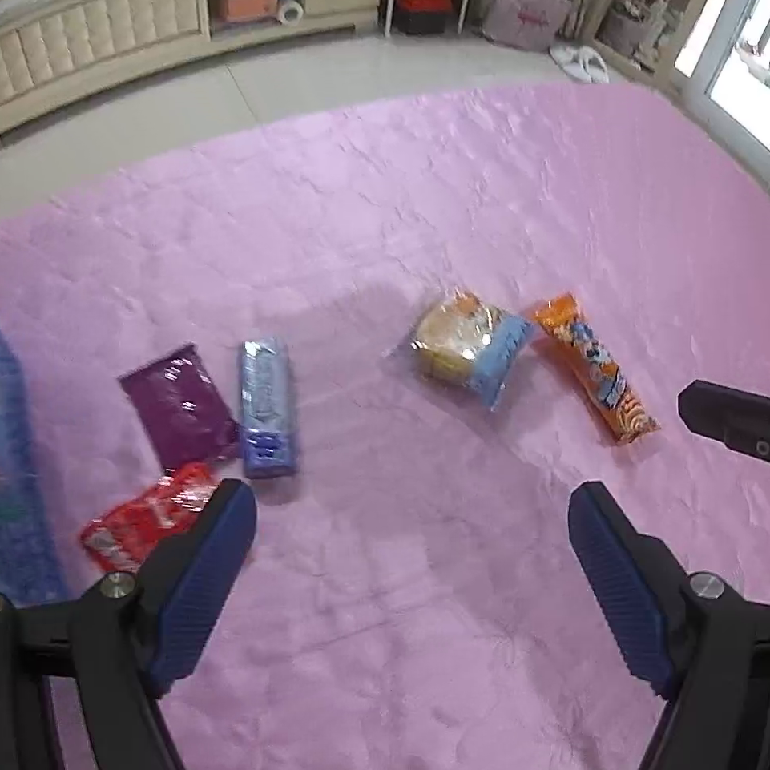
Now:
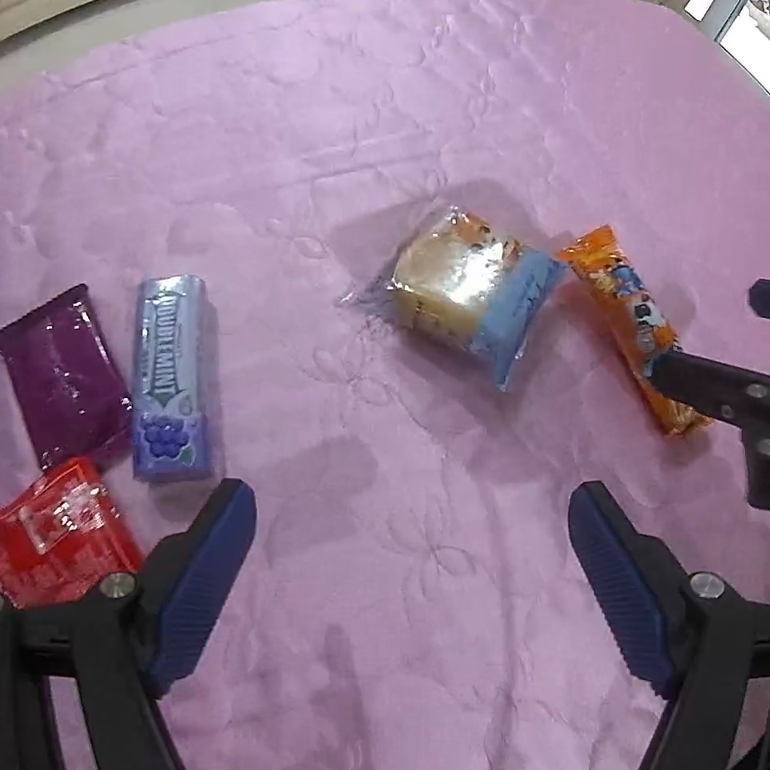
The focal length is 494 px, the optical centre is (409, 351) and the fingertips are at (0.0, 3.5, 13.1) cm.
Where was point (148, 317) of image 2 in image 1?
[249, 366]
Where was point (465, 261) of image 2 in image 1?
[464, 326]
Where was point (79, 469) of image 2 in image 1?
[197, 470]
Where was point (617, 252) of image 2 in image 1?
[575, 312]
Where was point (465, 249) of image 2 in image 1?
[463, 317]
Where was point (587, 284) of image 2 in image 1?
[552, 337]
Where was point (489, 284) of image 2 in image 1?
[479, 340]
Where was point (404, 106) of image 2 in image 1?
[417, 208]
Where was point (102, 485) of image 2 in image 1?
[217, 480]
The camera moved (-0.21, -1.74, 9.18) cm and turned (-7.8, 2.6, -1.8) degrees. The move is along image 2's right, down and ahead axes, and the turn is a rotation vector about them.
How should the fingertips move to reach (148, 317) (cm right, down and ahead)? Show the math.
Same point in image 1: (249, 366)
Lens distortion: too large to triangulate
Estimated depth ~ 16.9 cm
Right of the camera ~ -9.9 cm
Down from the camera ~ -1.3 cm
Offset = (right, down, depth) - fingertips = (-9.9, -1.3, 16.9) - (0.0, 3.5, 13.1) = (-9.9, -4.8, 3.8) cm
If I closed now, would that point be between the fingertips? no
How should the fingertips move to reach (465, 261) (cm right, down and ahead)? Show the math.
Same point in image 1: (464, 326)
Lens distortion: small
Without the rotation = (464, 326) rotated by (7.8, -2.6, 1.8) degrees = (444, 259)
Shift in x = 444 - 465 = -21 px
Pixels from centre = 444 - 409 = 35 px
Depth = (focal length * move right - pixels from centre * move ahead) / shift = (494 * (-0.21) - 35 * 9.18) / (-21) = (-103.74 - 321.3) / (-21) = -425.04 / (-21) = 20.2 cm
Right of the camera = (x - centre x) * depth / focal length = (465 - 409) * 20.2 / 494 = 2.3 cm
Down from the camera = (y - centre y) * depth / focal length = (261 - 351) * 20.2 / 494 = -3.7 cm
Offset = (right, down, depth) - fingertips = (2.3, -3.7, 20.2) - (0.0, 3.5, 13.1) = (2.3, -7.2, 7.1) cm
If I closed now, would that point be between the fingertips? no
